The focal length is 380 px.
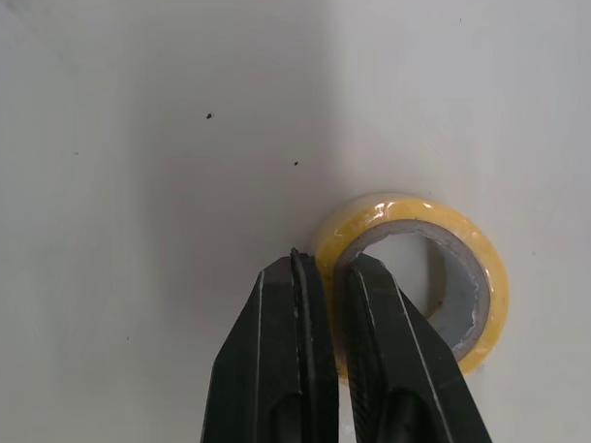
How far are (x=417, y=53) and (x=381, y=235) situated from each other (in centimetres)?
4.9

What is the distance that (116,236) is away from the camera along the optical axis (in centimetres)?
10.2

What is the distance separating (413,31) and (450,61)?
12 millimetres

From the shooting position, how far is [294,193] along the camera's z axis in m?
0.103

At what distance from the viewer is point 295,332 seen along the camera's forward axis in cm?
6.5

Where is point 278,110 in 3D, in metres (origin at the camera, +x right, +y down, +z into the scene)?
(-0.004, -0.029, 0.099)

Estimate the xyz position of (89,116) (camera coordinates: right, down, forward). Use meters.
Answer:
(-0.052, -0.027, 0.096)

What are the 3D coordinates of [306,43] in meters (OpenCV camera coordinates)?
(0.003, -0.045, 0.096)

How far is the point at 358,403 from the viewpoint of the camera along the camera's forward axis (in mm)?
71

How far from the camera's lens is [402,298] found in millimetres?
74

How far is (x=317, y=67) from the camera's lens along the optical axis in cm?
9.7

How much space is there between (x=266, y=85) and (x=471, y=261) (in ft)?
0.219

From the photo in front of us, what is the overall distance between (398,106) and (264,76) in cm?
3.6

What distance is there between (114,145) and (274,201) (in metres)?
0.044

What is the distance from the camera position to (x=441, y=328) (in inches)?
3.87

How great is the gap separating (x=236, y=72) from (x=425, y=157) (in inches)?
2.16

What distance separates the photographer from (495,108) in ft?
0.332

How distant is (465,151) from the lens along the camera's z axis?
0.103 meters
